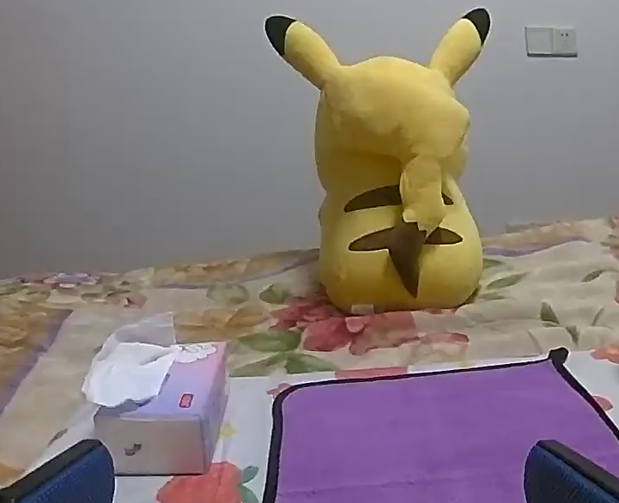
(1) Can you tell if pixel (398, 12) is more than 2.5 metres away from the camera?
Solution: nope
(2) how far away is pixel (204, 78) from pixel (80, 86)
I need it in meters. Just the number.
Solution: 0.38
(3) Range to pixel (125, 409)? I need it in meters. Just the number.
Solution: 0.48
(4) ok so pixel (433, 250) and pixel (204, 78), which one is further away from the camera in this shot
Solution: pixel (204, 78)
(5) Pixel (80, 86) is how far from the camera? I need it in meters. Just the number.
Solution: 1.77
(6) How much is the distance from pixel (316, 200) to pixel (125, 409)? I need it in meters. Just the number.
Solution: 1.43
